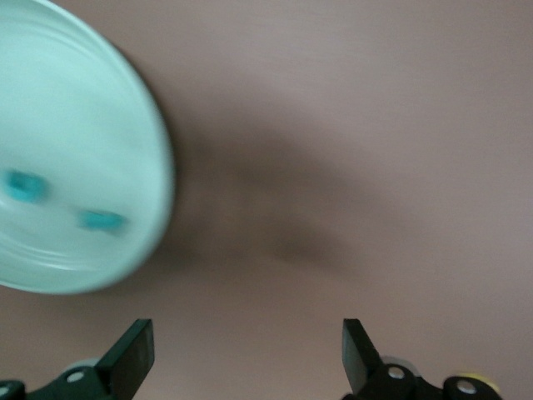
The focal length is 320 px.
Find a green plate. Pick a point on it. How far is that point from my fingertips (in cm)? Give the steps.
Where the fingertips would meet: at (248, 325), depth ≈ 16.4 cm
Green plate: at (126, 134), depth ≈ 22.0 cm
Ahead = object depth - fingertip depth = 22.0 - 16.4 = 5.6 cm
Right of the fingertips ≈ -8.8 cm
Down from the fingertips ≈ -11.0 cm
Distance = √(ahead² + right² + down²) = √(5.6² + (-8.8)² + (-11.0)²) = 15.2 cm
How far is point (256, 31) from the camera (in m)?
0.200
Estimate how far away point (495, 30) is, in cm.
19.5
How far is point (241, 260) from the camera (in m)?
0.255
